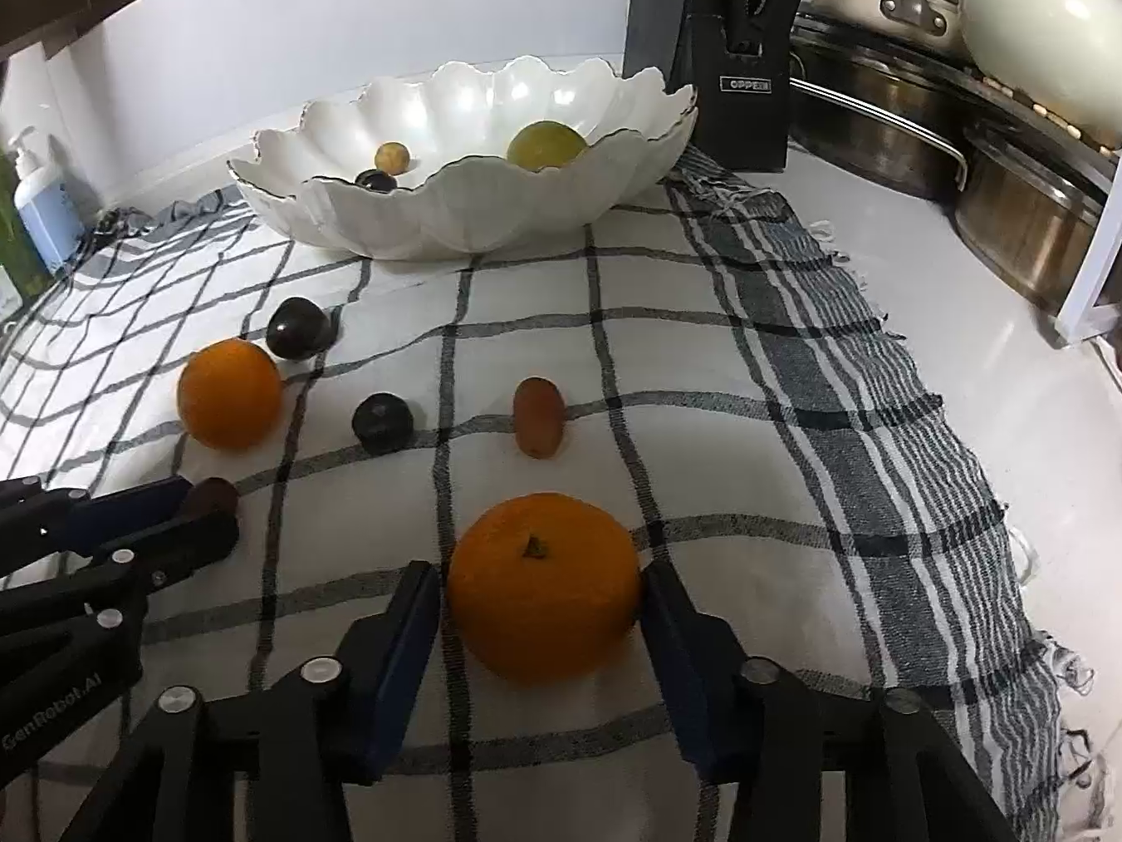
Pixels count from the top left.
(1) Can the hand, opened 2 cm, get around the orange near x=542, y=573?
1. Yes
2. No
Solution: 2
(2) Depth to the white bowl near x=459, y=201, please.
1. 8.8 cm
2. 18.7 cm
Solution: 2
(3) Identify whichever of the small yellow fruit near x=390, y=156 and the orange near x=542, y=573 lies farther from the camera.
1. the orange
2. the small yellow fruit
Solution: 2
